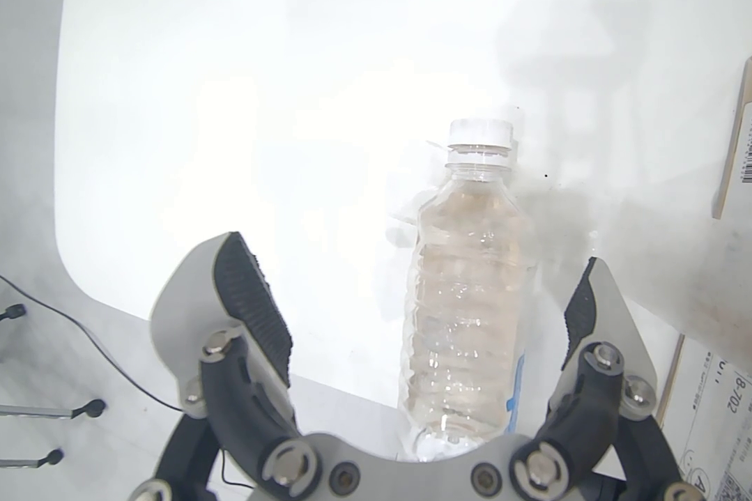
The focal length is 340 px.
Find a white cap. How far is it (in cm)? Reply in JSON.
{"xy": [481, 132], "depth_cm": 14.9}
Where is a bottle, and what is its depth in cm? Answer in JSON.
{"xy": [472, 263], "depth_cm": 15.2}
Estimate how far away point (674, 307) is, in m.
0.19
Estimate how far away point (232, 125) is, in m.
0.21
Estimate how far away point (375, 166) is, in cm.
20.1
